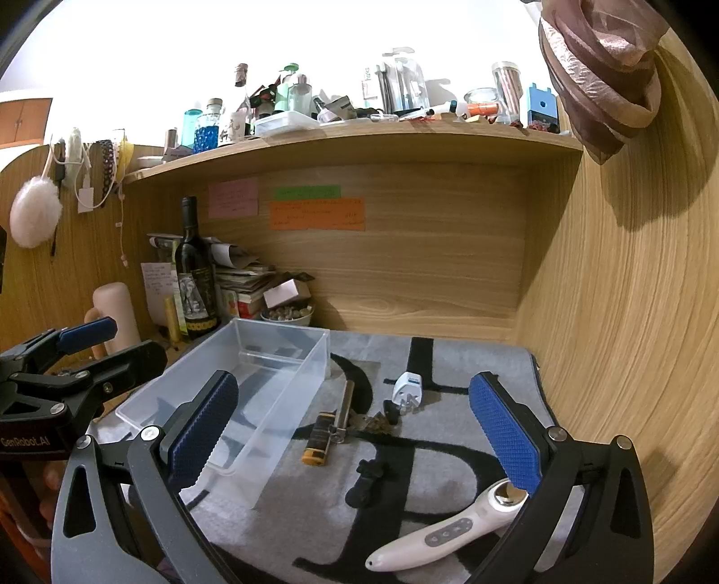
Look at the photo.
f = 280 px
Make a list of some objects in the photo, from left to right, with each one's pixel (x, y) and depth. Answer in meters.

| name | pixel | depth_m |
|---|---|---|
| dark wine bottle | [195, 277] | 0.431 |
| pink sticky note | [239, 197] | 0.568 |
| clear plastic bin | [278, 369] | 0.419 |
| clear plastic bin | [283, 121] | 0.270 |
| black and orange tool | [328, 427] | 0.293 |
| orange sticky note | [338, 214] | 0.532 |

